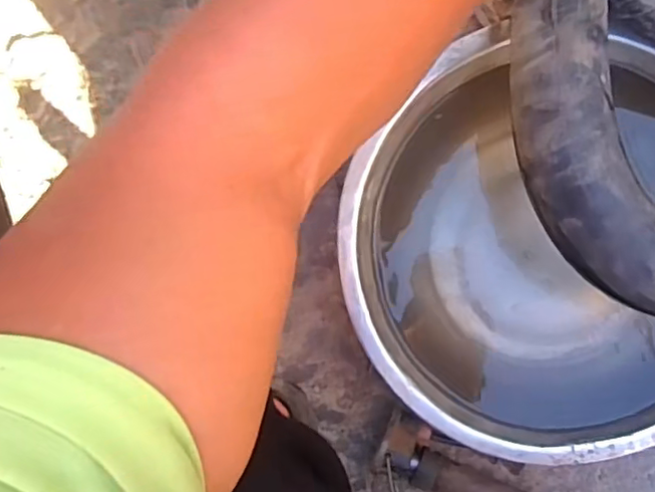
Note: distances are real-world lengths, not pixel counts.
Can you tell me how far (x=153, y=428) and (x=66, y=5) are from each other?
23.82 inches

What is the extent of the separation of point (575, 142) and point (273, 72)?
0.23 m

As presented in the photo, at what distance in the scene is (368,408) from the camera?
610 millimetres

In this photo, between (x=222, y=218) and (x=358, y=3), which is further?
(x=358, y=3)

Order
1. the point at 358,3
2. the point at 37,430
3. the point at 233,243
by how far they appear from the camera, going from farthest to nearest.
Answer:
the point at 358,3 → the point at 233,243 → the point at 37,430

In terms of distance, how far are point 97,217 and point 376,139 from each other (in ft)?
1.15

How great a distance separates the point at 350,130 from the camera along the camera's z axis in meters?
0.26

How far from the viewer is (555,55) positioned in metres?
0.39

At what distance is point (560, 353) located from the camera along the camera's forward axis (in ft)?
1.86

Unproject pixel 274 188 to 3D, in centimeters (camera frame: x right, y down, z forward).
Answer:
(-1.8, -2.0, 23.0)

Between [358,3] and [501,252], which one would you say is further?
[501,252]

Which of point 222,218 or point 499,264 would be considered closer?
point 222,218

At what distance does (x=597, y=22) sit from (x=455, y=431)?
330mm

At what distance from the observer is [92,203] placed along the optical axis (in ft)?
0.67

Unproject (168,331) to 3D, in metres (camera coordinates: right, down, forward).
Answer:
(-0.043, 0.025, 0.181)

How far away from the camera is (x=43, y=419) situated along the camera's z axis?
15.8cm

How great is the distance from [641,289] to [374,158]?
24.3 centimetres

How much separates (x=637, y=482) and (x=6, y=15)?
2.554 feet

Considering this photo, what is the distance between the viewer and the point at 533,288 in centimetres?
57.5

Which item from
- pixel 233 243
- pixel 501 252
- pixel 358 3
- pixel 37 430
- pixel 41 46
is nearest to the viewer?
pixel 37 430

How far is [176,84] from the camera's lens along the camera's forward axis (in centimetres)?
21.8

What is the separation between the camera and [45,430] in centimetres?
15.7

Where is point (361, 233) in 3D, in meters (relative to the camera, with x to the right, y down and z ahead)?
(0.032, -0.009, 0.529)
